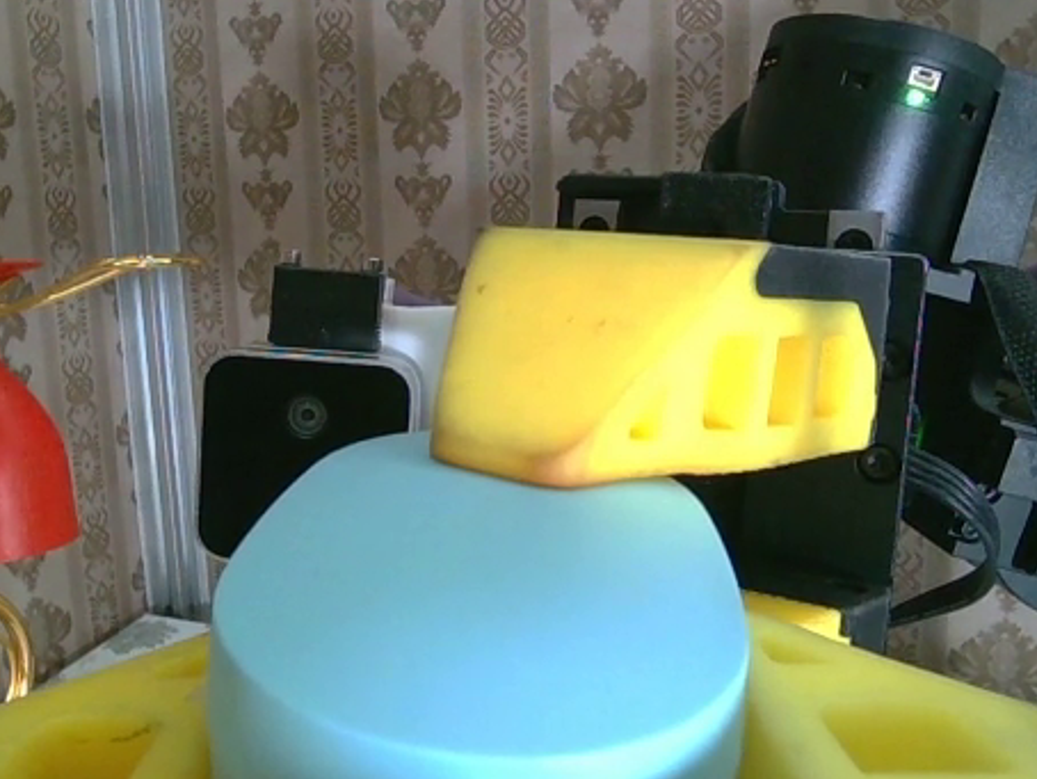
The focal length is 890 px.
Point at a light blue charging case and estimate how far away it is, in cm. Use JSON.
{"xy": [478, 675], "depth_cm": 5.6}
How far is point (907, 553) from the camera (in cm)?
62.1
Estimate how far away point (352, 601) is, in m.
0.062
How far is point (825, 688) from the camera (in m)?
0.070
